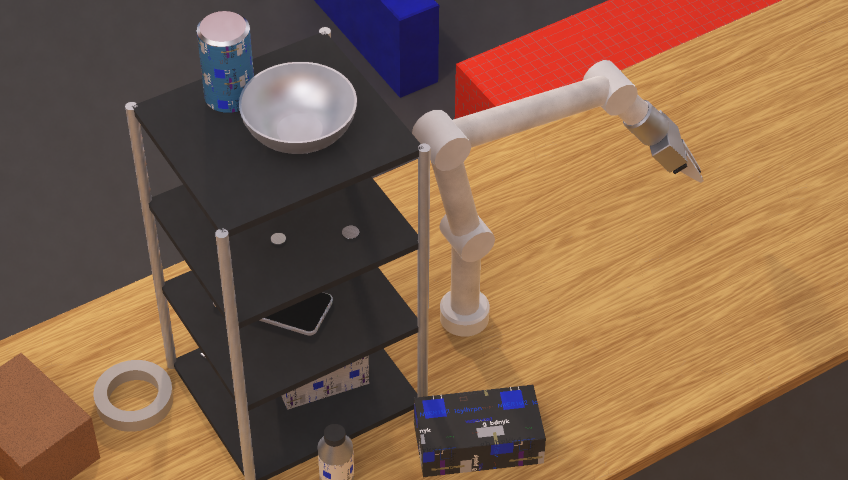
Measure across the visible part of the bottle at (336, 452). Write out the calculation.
True size ≈ 4.7 cm
Edges: (318, 452), (352, 452)
Size in the image = 352 - 318 = 34 px
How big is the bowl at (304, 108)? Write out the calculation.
True size ≈ 14.6 cm
Edges: (239, 108), (355, 108)
Size in the image = 355 - 239 = 116 px
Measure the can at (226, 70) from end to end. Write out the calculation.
True size ≈ 13.2 cm
Edges: (221, 11), (231, 112)
Size in the image = sqrt((231 - 221)^2 + (112 - 11)^2) = 101 px
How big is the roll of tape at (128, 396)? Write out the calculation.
True size ≈ 11.3 cm
Edges: (95, 401), (172, 390)
Size in the image = sqrt((172 - 95)^2 + (401 - 390)^2) = 78 px
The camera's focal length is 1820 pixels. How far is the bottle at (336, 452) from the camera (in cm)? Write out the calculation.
Distance = focal length * true size / size in the image = 1820 * 4.7 / 34 = 251.6 cm
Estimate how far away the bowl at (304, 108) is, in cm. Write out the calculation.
Distance = focal length * true size / size in the image = 1820 * 14.6 / 116 = 229.1 cm
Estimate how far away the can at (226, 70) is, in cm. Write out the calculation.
Distance = focal length * true size / size in the image = 1820 * 13.2 / 101 = 237.9 cm
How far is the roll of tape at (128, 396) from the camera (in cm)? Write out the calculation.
Distance = focal length * true size / size in the image = 1820 * 11.3 / 78 = 263.7 cm
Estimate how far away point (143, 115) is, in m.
2.333
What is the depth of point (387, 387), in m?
2.702
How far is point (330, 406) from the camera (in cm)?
267.8
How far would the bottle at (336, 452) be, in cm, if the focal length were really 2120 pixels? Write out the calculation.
Distance = focal length * true size / size in the image = 2120 * 4.7 / 34 = 293.1 cm
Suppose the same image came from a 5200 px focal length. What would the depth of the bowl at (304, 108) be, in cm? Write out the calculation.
Distance = focal length * true size / size in the image = 5200 * 14.6 / 116 = 654.5 cm
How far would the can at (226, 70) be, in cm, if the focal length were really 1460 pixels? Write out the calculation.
Distance = focal length * true size / size in the image = 1460 * 13.2 / 101 = 190.8 cm
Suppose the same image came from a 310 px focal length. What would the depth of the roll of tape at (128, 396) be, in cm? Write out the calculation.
Distance = focal length * true size / size in the image = 310 * 11.3 / 78 = 44.9 cm
